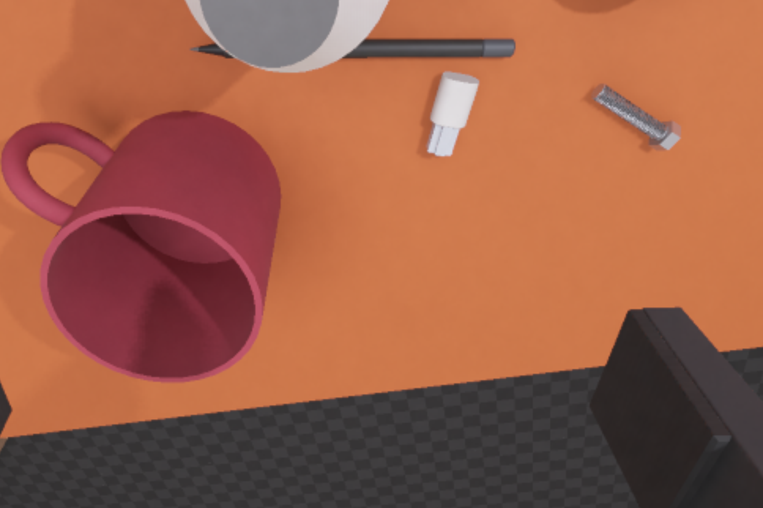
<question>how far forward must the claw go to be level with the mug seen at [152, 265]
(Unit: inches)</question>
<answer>The mug seen at [152, 265] is 8.3 in ahead.</answer>
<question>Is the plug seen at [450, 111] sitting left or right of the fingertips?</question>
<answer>Easy: right.</answer>
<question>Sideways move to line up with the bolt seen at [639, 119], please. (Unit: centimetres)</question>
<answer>From here, 15.8 cm right.</answer>
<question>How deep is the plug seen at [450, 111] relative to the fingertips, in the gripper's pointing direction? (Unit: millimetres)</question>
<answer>Still 209 mm.</answer>
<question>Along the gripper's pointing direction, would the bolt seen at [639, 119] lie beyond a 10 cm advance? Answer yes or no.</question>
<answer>yes</answer>
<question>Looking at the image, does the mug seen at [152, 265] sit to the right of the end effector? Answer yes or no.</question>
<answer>no</answer>
